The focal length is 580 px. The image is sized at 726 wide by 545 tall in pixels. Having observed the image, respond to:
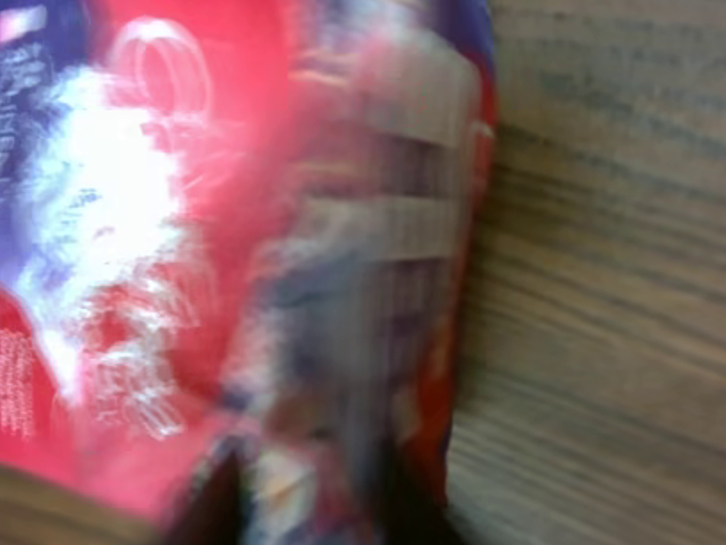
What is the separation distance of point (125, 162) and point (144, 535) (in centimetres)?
14.2

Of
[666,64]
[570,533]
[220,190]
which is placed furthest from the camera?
[570,533]

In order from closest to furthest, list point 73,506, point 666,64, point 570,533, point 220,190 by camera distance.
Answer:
point 220,190, point 666,64, point 570,533, point 73,506

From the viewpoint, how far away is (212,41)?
0.107m

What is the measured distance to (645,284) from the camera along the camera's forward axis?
0.472ft

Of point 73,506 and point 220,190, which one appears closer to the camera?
point 220,190

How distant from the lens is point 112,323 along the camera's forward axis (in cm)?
12.2

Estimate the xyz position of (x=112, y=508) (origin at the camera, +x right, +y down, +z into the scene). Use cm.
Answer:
(-8.8, 8.3, 19.7)

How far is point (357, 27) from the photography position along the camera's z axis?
0.104 m

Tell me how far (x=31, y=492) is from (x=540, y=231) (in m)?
0.202

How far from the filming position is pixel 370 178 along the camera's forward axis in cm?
10.5

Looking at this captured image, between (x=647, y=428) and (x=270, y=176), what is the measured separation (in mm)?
112

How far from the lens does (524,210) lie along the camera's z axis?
148mm

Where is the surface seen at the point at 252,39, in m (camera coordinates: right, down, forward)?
(-0.021, -0.044, 0.105)

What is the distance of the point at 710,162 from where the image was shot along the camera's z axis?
13.7 cm

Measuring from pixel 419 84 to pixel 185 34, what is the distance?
0.153ft

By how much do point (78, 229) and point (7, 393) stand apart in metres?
0.048

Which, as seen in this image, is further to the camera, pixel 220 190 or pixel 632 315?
pixel 632 315

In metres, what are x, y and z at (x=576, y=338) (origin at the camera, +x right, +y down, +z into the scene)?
(0.053, 0.016, 0.150)

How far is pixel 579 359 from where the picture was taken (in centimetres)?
15.0

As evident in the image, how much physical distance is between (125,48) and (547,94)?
0.098 m

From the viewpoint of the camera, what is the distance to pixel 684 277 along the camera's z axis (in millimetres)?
142

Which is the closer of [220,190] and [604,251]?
[220,190]
